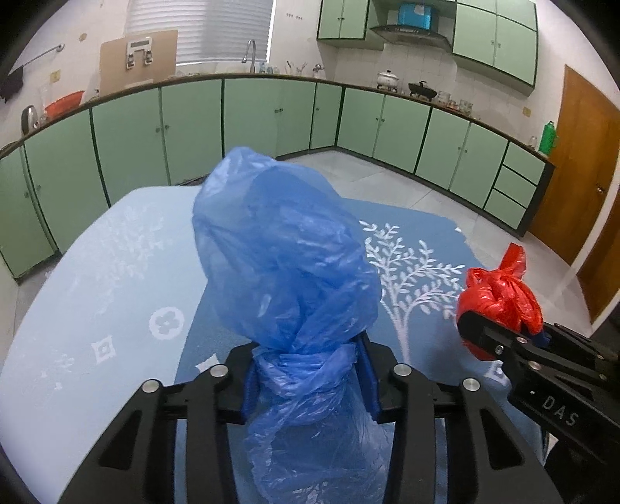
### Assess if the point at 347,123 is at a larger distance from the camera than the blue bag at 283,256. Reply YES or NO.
YES.

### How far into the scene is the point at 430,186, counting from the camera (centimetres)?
The point at 430,186 sits about 184.7 centimetres away.

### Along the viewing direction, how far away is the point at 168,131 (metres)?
Estimated at 1.053 metres.

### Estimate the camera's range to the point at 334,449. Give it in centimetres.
That's 10.9 centimetres.

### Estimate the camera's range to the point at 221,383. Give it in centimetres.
About 6.7 centimetres from the camera.

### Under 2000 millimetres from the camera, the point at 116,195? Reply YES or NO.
YES.

